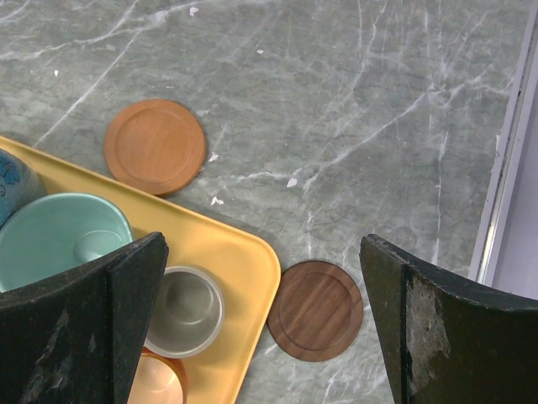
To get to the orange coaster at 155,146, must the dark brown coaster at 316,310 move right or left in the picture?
Left.
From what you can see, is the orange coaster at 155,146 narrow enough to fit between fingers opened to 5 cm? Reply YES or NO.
NO.
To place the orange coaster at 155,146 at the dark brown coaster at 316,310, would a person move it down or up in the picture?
Down.
